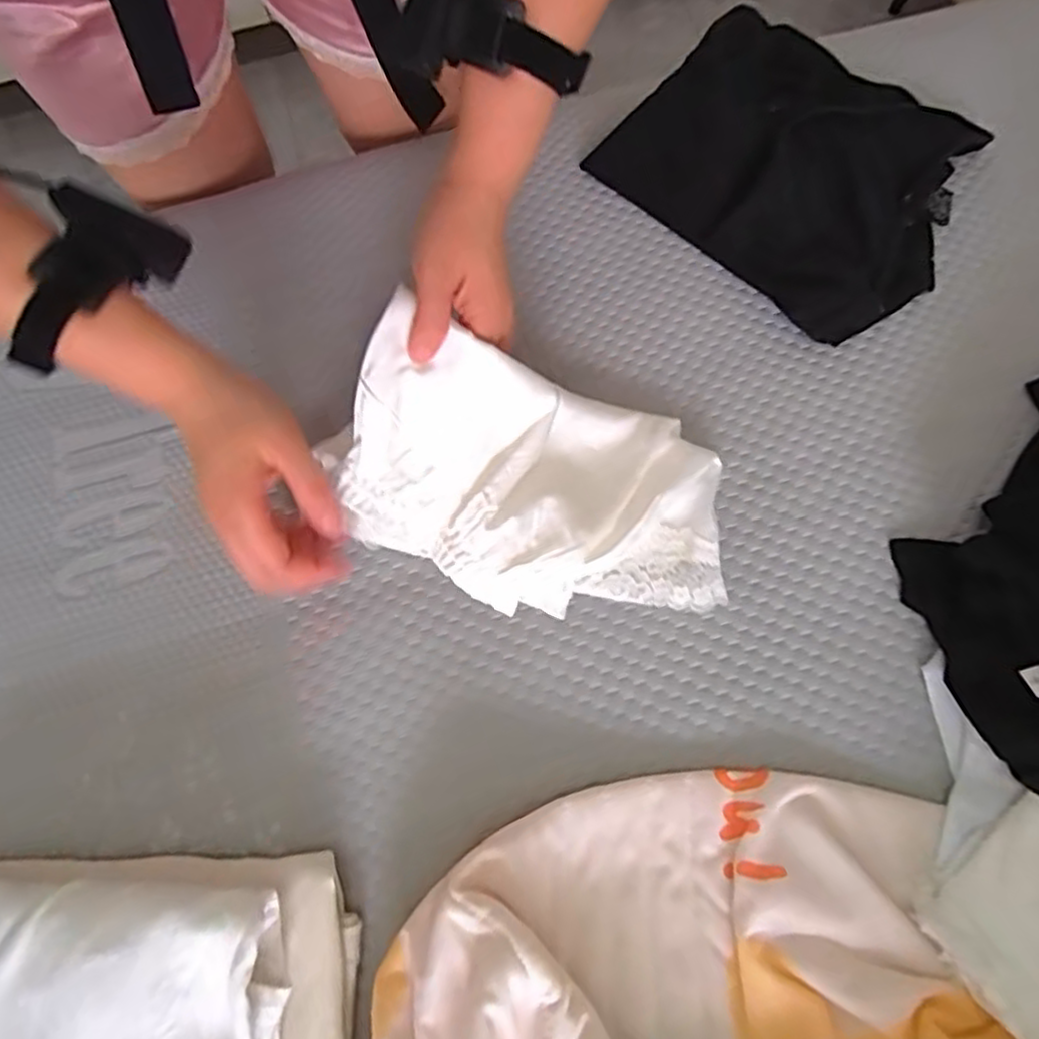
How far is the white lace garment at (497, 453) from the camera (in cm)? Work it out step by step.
Edges: (353, 404), (725, 585)
Real size ~ 25.0 cm
Size in the image = sqrt((725 - 353)**2 + (585 - 404)**2) = 414 px
Focal length ~ 700 px
Distance = focal length * real size / size in the image = 700 * 25.0 / 414 = 42.3 cm
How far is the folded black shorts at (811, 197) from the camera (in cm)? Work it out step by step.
Edges: (659, 83), (933, 286)
Real size ~ 27.0 cm
Size in the image = sqrt((933 - 659)**2 + (286 - 83)**2) = 341 px
Distance = focal length * real size / size in the image = 700 * 27.0 / 341 = 55.4 cm
